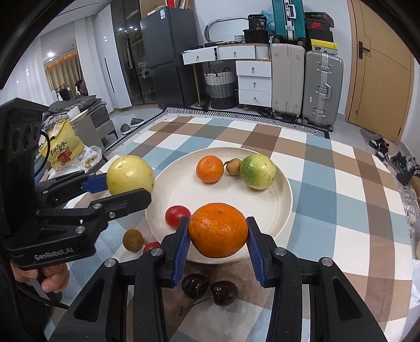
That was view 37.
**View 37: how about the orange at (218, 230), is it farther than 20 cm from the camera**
no

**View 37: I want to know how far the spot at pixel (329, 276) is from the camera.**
~5.3 cm

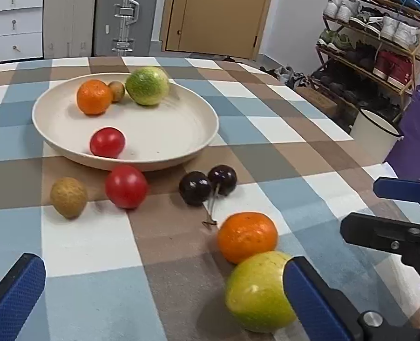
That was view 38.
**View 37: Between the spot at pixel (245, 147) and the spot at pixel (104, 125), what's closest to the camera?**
the spot at pixel (245, 147)

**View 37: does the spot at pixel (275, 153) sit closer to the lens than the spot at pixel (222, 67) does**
yes

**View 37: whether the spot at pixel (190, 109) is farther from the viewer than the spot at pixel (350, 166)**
yes

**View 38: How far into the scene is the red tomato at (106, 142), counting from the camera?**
~28.0 cm

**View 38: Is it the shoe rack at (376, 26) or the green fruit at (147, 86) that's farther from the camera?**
the shoe rack

